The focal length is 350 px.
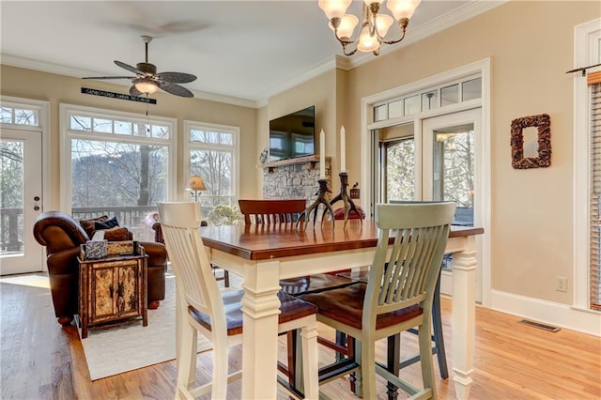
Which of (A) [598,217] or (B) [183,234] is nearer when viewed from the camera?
(B) [183,234]

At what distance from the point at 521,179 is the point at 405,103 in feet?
5.28

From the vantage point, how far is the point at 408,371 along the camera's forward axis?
2.04 meters

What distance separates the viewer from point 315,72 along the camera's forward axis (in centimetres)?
496

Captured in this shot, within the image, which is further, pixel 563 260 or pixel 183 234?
pixel 563 260

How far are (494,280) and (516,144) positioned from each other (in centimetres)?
123

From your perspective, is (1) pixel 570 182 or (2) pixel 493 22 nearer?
(1) pixel 570 182

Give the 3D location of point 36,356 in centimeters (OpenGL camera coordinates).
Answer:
(-169, -100, -221)

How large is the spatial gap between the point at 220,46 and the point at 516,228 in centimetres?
379

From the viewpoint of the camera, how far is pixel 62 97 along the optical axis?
4969 mm

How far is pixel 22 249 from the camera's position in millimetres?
4742

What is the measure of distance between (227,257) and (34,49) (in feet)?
15.7

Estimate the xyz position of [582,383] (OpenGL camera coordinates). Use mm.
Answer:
(1544, -1004, -1893)

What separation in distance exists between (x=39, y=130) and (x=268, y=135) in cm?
350

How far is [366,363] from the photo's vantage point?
1.31 meters

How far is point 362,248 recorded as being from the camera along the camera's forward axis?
1.38 meters

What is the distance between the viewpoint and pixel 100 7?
11.0ft

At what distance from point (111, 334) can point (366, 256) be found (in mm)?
2227

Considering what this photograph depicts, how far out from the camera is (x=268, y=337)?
1.17m

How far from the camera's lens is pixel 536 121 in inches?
112

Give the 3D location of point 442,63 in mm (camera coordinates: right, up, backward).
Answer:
(1473, 1415, -3582)

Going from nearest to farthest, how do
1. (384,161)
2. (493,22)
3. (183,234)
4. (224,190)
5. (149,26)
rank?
(183,234), (493,22), (149,26), (384,161), (224,190)

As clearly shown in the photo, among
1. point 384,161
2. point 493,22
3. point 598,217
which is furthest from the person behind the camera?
point 384,161
